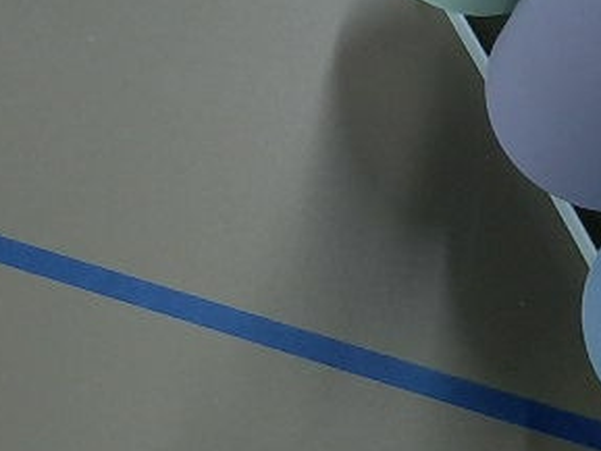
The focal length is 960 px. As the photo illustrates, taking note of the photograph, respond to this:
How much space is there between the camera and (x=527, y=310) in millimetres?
345

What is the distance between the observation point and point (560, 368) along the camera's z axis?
13.33 inches

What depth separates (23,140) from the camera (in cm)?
38.4

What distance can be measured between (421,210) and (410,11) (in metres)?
0.081

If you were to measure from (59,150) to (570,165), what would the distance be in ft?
0.664

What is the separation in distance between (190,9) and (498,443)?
207 mm

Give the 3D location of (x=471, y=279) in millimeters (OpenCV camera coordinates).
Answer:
(63, 20, 351)

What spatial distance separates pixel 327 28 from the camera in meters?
0.383

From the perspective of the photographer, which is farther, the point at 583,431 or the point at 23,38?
the point at 23,38

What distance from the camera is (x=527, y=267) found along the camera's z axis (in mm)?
349

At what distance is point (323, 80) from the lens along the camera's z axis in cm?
37.7

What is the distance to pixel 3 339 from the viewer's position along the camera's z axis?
364 millimetres

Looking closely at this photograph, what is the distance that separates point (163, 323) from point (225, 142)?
7.4 cm

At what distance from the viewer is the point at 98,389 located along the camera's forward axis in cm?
35.5

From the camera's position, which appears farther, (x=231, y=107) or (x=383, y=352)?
(x=231, y=107)

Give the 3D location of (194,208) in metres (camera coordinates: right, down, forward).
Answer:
(-0.040, -0.006, 0.370)

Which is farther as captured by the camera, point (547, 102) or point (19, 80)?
point (19, 80)

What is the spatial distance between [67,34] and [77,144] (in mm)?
47

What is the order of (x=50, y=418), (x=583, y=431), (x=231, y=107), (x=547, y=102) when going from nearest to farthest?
1. (x=547, y=102)
2. (x=583, y=431)
3. (x=50, y=418)
4. (x=231, y=107)

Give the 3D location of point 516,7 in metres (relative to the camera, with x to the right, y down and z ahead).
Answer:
(0.063, -0.063, 0.280)

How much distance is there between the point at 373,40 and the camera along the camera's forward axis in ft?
1.244

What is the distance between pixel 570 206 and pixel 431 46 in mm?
85

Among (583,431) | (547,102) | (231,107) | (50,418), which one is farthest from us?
(231,107)
